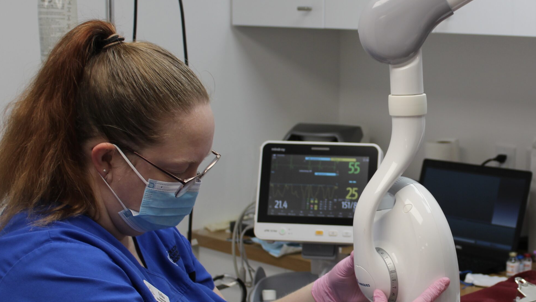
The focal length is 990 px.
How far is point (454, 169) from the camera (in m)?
3.000
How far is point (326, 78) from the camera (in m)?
3.675
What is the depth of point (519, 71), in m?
3.081
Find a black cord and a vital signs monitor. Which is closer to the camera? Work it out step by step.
Black cord: pixel (182, 24), depth ≈ 285.1 cm
Vital signs monitor: pixel (312, 190), depth ≈ 244.6 cm
Compare the depths: 244.6 < 285.1
Closer to the camera: vital signs monitor
